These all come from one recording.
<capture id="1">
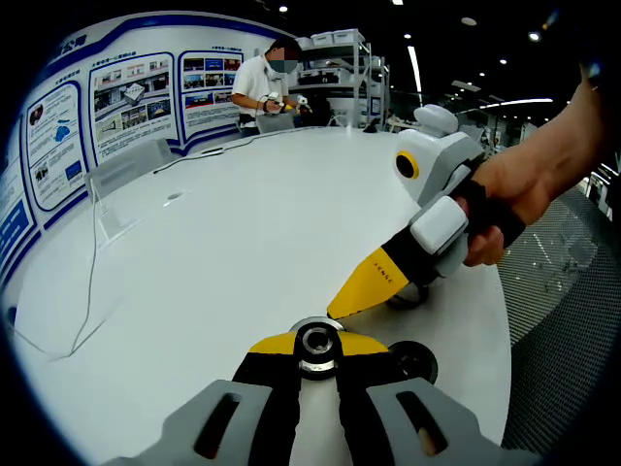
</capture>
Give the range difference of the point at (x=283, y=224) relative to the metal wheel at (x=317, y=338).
Roughly 5.9 in.
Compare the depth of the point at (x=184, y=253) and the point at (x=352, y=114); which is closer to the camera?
It's the point at (x=184, y=253).
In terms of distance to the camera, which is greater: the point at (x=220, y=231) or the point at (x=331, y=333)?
It's the point at (x=220, y=231).
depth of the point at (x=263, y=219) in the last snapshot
About 11.0 in.
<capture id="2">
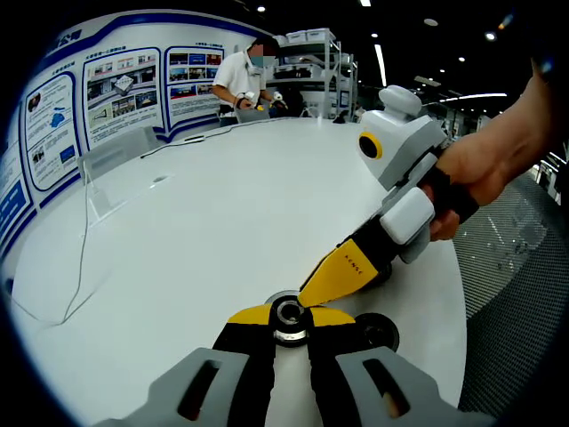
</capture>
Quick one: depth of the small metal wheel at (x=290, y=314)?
Its depth is about 4.8 in.
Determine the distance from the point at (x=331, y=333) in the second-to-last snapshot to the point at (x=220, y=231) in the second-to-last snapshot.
My estimate is 8.2 in.
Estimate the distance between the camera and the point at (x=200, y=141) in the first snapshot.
Maybe 75.1 in.
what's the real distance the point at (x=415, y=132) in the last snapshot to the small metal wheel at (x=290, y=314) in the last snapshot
Somewhere around 6.3 in.
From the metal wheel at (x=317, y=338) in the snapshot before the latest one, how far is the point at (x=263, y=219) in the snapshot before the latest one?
About 7.8 in, straight-line.
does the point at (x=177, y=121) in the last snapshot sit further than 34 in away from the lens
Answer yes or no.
Yes.
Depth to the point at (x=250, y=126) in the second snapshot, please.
Estimated at 41.3 in.
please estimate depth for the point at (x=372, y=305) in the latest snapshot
Close to 5.5 in.
